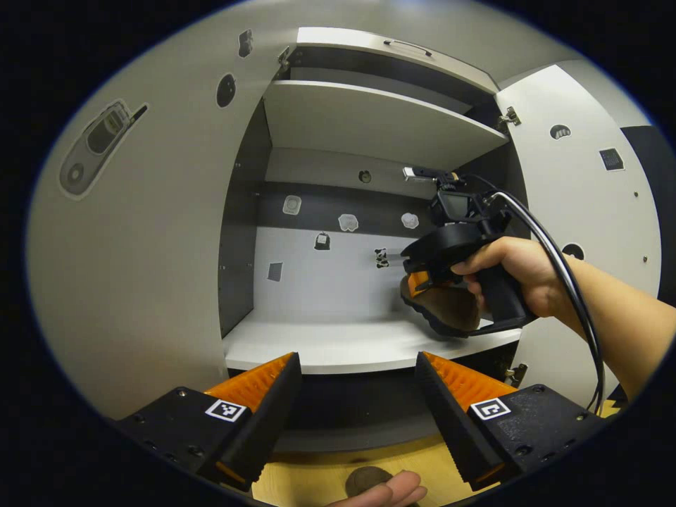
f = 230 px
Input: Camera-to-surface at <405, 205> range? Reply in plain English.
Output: Judging by eye, the surface at <405, 205> is 517 millimetres from the camera.
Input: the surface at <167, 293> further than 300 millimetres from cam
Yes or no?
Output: No
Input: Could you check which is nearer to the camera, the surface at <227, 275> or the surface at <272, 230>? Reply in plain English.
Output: Between the surface at <227, 275> and the surface at <272, 230>, the one more in the foreground is the surface at <227, 275>.
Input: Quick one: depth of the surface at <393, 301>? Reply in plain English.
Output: The distance from the camera to the surface at <393, 301> is 517 millimetres.
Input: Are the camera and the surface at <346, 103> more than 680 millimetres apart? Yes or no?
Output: No
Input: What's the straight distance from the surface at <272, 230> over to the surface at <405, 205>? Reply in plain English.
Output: The 3D distance between the surface at <272, 230> and the surface at <405, 205> comes to 316 millimetres.
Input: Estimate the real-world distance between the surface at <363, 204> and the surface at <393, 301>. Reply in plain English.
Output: Going straight from the surface at <363, 204> to the surface at <393, 301> covers 269 millimetres.
